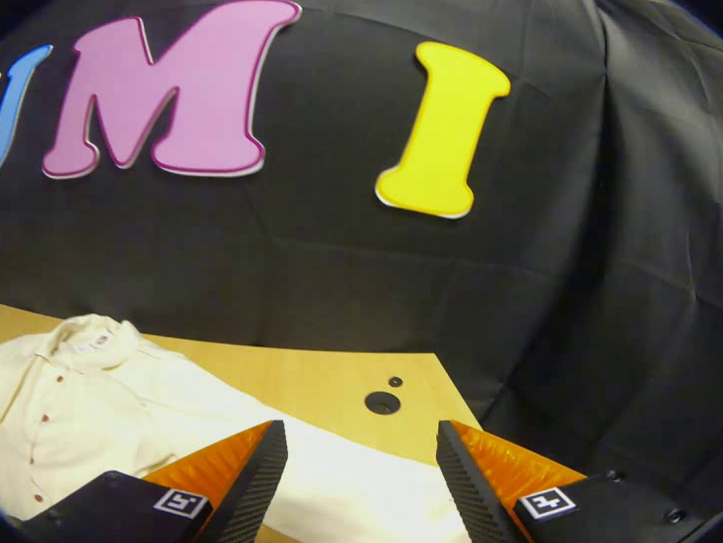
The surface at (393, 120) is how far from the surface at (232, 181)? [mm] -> 222 mm
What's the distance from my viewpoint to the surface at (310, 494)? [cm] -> 24 cm
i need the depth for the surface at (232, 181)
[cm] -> 37 cm
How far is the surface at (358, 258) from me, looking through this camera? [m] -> 0.46 m
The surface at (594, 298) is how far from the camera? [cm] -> 47 cm
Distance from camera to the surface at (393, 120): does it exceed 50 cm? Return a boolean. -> false
